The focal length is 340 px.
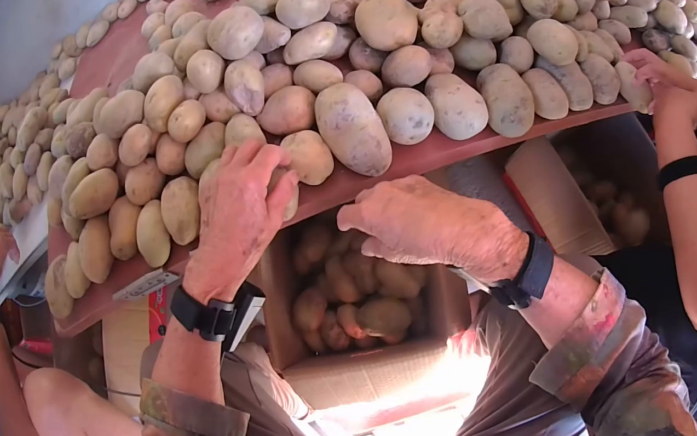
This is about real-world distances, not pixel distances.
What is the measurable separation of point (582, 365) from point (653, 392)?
0.220 feet

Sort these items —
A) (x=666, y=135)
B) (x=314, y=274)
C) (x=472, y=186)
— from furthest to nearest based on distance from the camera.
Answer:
(x=472, y=186)
(x=314, y=274)
(x=666, y=135)

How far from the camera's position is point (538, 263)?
211mm

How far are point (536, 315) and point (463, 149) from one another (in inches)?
8.51

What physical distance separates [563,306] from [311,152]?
0.273m

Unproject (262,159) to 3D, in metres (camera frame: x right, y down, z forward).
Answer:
(-0.077, -0.051, 0.287)

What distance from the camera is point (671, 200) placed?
9.10 inches

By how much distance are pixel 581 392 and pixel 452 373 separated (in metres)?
0.467

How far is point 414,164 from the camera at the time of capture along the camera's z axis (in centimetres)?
36.9

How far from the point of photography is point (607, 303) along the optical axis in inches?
7.87

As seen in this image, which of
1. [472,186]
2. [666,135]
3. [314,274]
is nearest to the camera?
[666,135]

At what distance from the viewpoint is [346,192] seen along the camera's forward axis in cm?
38.1

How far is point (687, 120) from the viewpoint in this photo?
0.222 meters

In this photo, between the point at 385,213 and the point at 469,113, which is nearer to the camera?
the point at 385,213

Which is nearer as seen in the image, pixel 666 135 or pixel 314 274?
pixel 666 135

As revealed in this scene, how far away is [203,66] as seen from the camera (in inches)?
12.73

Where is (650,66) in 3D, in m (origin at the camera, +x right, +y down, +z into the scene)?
(0.408, -0.241, 0.302)

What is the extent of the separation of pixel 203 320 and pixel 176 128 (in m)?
0.209

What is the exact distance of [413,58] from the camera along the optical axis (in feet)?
1.076

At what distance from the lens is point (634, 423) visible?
0.467 ft

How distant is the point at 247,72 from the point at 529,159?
519 millimetres

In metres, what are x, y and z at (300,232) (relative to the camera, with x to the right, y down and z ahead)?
(-0.089, 0.025, 0.619)
